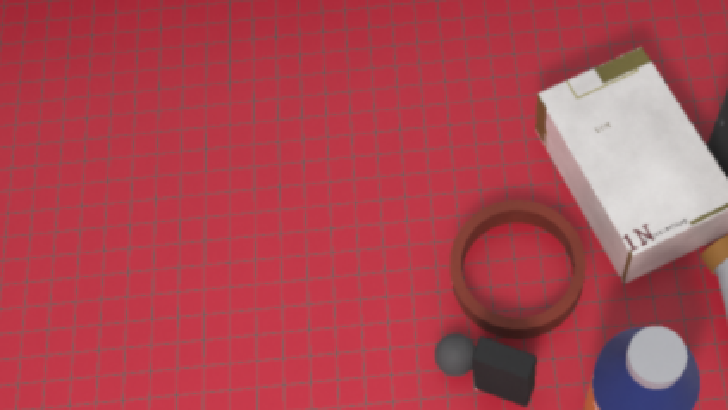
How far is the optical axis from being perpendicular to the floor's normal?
67°
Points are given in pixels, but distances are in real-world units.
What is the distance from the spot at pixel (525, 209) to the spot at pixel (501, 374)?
0.132 m
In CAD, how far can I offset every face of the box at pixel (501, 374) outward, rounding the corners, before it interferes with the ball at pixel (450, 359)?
0.004 m
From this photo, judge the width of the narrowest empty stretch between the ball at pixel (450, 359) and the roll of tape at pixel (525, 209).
0.013 m
